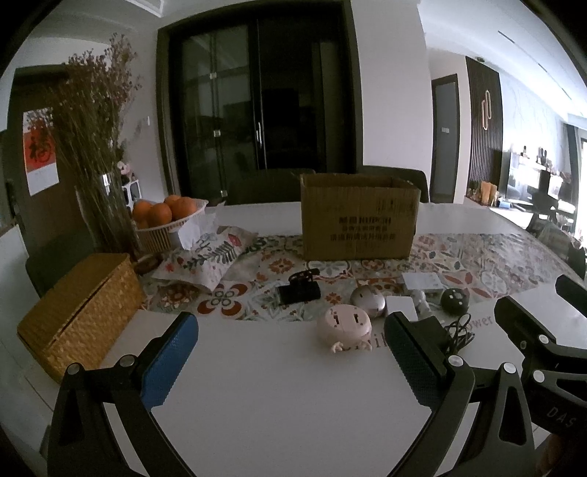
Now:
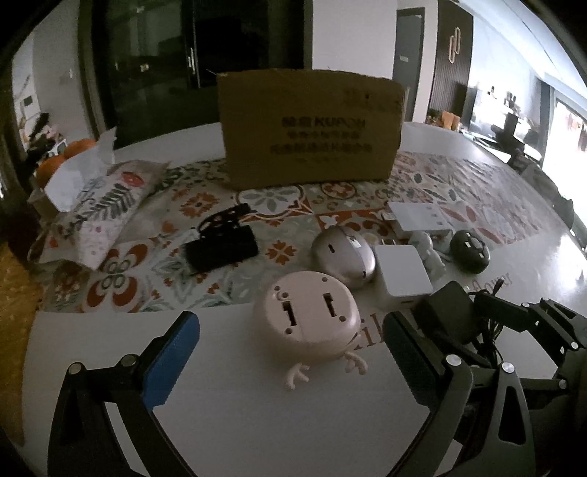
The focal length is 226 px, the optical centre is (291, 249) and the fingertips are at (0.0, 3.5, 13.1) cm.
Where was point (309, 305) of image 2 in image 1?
[346, 317]
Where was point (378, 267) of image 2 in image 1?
[386, 307]
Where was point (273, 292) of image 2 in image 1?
[329, 311]
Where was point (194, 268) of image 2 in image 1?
[282, 300]
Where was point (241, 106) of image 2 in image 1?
[315, 209]
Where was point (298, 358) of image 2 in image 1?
[338, 340]
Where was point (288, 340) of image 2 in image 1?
[334, 329]
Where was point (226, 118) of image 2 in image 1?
[305, 215]
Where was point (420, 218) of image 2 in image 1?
[422, 282]
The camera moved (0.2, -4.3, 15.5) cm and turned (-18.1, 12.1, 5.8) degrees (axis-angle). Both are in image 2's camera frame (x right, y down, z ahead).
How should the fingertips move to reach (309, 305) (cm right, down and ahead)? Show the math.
Match in image 1: (346, 317)
Lens distortion: small
Without the rotation = (346, 317) rotated by (18.1, -12.1, -5.8) degrees = (298, 240)
Shift in y = 240 - 305 = -65 px
Pixels from centre = 240 - 249 = -9 px
Depth = (focal length * move down - pixels from centre * move ahead) / shift = (226 * (-4.3) - (-9) * 15.5) / (-65) = (-971.8 - (-139.5)) / (-65) = -832.3 / (-65) = 12.8 cm
Right of the camera = (x - centre x) * depth / focal length = (309 - 291) * 12.8 / 226 = 1.0 cm
Down from the camera = (y - centre y) * depth / focal length = (305 - 249) * 12.8 / 226 = 3.2 cm
Offset = (right, down, depth) - fingertips = (1.0, 3.2, 12.8) - (0.0, 3.5, 13.1) = (1.0, -0.3, -0.3) cm
Is that point where the fingertips would close? yes
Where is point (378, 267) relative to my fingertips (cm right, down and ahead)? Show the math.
Match in image 1: (386, 307)
Lens distortion: too large to triangulate
Estimated depth ≈ 17.4 cm
Right of the camera ≈ 7.1 cm
Down from the camera ≈ 1.4 cm
Offset = (right, down, depth) - fingertips = (7.1, 1.4, 17.4) - (0.0, 3.5, 13.1) = (7.1, -2.1, 4.3) cm
Is that point where the fingertips would close? no
